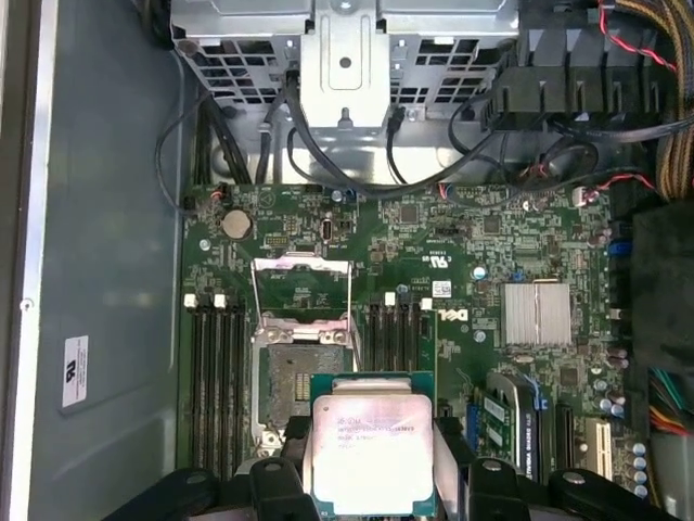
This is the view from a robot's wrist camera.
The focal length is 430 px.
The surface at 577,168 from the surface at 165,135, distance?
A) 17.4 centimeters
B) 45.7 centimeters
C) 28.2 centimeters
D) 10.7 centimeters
C)
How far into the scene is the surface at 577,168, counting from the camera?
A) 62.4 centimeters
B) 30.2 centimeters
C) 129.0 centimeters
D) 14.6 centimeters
B)
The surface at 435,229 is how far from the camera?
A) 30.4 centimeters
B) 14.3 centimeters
A)
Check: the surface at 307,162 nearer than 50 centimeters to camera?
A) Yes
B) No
A)
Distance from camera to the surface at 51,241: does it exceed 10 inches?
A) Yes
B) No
B)
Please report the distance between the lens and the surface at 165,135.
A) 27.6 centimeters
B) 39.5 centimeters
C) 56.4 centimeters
A)
